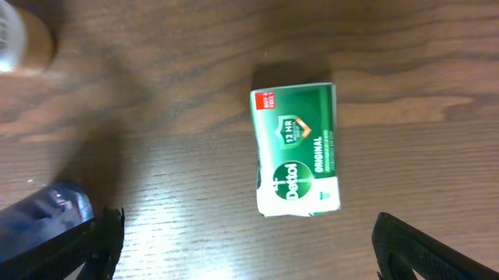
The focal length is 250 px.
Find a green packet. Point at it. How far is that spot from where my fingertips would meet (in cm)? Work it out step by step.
Where the fingertips would meet: at (246, 231), depth ≈ 9.5 cm
Green packet: at (293, 109), depth ≈ 16.2 cm
Ahead = object depth - fingertip depth = 16.2 - 9.5 = 6.7 cm
Right of the fingertips ≈ 3.0 cm
Down from the fingertips ≈ -5.4 cm
Total distance = √(ahead² + right² + down²) = √(6.7² + 3.0² + (-5.4)²) = 9.1 cm
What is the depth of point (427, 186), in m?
0.199
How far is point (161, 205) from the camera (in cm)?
20.0
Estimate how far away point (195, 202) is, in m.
0.200
